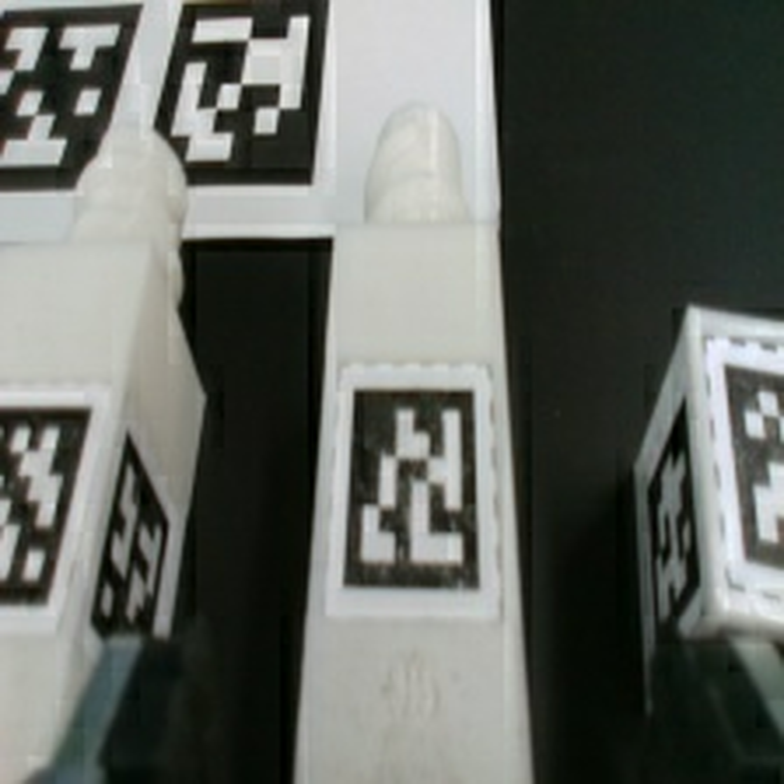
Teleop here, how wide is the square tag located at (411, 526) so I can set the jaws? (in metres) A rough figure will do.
0.02 m
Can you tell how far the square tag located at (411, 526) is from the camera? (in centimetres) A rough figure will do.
8 cm
